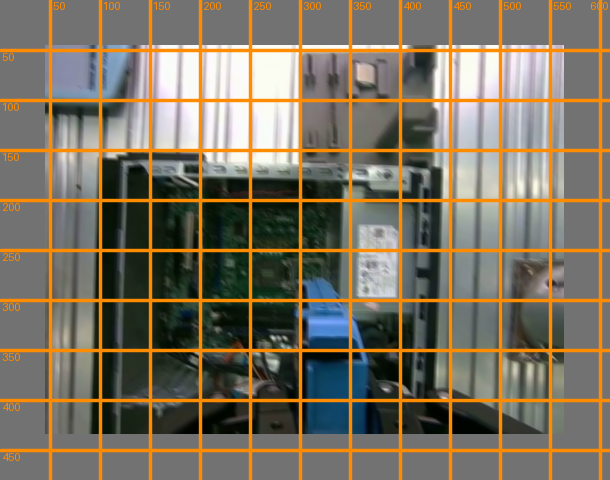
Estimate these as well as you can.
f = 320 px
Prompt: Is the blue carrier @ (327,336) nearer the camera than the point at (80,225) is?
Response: yes

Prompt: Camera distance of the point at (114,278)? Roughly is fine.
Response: ~34 centimetres

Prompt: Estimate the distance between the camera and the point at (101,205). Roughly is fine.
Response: ~33 centimetres

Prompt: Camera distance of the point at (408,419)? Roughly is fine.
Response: ~9 centimetres

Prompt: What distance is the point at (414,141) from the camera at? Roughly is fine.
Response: ~49 centimetres

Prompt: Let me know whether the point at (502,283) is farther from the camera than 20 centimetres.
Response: yes

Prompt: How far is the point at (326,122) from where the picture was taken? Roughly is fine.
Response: ~50 centimetres

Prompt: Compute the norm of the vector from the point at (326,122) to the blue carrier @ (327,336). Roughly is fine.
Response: ~44 centimetres

